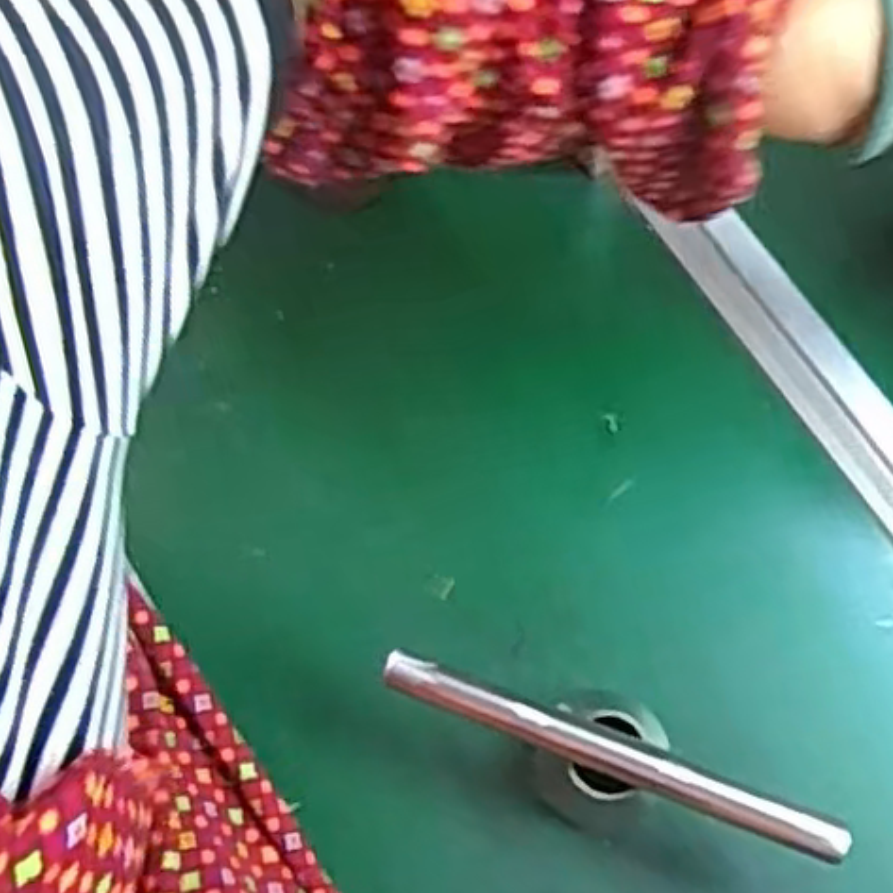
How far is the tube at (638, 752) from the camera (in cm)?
49.9
